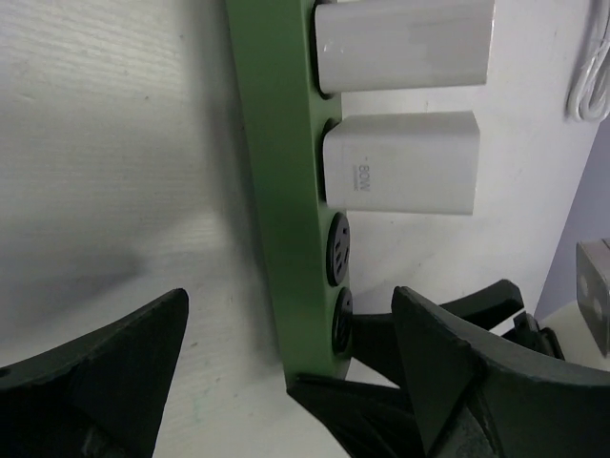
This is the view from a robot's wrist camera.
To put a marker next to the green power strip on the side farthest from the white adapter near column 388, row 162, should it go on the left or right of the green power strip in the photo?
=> Left
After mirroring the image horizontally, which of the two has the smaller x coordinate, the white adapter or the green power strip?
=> The white adapter
